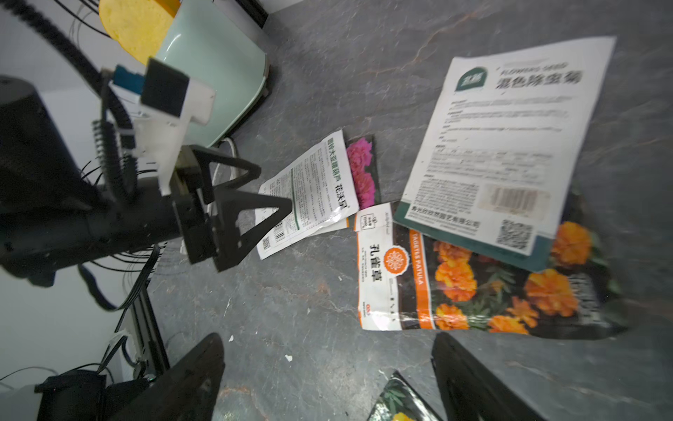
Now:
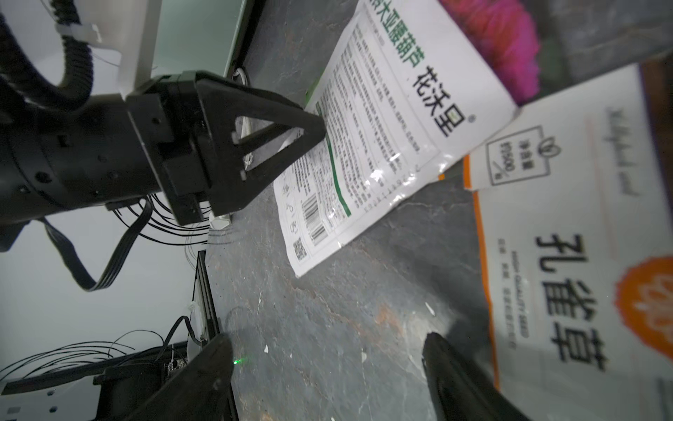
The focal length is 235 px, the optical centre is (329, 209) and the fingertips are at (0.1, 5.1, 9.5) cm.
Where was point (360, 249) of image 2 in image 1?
[311, 258]
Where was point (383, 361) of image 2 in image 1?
[318, 309]
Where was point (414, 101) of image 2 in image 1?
[334, 193]
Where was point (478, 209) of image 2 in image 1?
[358, 238]
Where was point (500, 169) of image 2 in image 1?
[363, 225]
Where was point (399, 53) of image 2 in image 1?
[333, 173]
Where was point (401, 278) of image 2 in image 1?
[330, 268]
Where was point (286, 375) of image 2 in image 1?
[250, 348]
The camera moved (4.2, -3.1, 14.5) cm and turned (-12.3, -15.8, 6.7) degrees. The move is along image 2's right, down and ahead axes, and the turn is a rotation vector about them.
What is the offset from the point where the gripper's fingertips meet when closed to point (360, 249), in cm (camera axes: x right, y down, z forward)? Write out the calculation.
In image 1: (311, 258)
Lens distortion: small, but non-square pixels can throw off triangulation
Depth by eye ≈ 13.5 cm
Right of the camera ≈ 1.8 cm
Down from the camera ≈ 2.1 cm
From the fingertips = (right, down, depth) - fingertips = (1.8, 2.1, 13.5) - (0.1, 5.1, 9.5) = (1.7, -3.0, 4.0) cm
Is that point where the fingertips would close? no
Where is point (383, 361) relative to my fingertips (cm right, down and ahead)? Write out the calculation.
In image 1: (318, 309)
Lens distortion: small
Corrected for the turn = (318, 309) rotated by (12.3, 15.8, -6.7) degrees = (391, 252)
Disparity in y = 252 - 361 = -109 px
Pixels from centre = 252 - 209 = 43 px
Depth = (focal length · move down - pixels from centre · move ahead) / disparity = (235 · (-3.1) - 43 · 14.5) / (-109) = (-728.5 - 623.5) / (-109) = -1352 / (-109) = 12.4 cm
Right of the camera ≈ 2.9 cm
Down from the camera ≈ 7.5 cm
From the fingertips = (right, down, depth) - fingertips = (2.9, 7.5, 12.4) - (0.1, 5.1, 9.5) = (2.8, 2.4, 2.9) cm
Is that point where the fingertips would close? no
